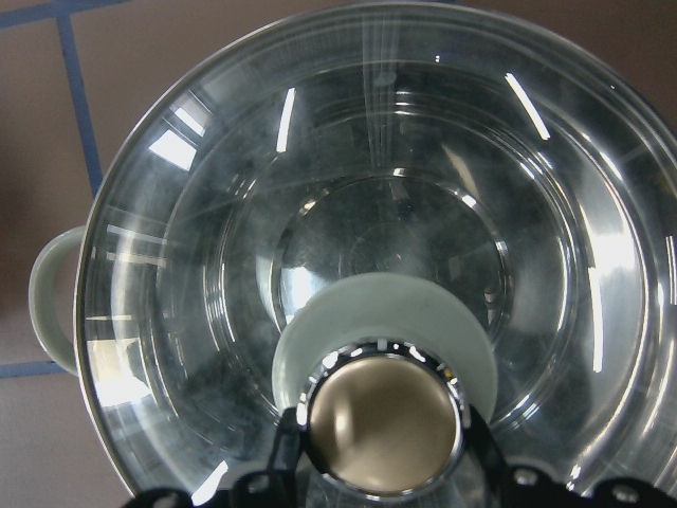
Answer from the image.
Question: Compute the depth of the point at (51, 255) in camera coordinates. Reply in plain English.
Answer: From where the picture was taken, the point at (51, 255) is about 20.7 cm away.

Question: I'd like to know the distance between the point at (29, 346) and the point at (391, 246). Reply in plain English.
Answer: Measured point to point, the point at (29, 346) and the point at (391, 246) are 27.7 cm apart.

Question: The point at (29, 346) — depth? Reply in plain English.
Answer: The camera is separated from the point at (29, 346) by 35.3 cm.

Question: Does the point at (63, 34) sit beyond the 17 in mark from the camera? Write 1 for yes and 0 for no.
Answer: 0

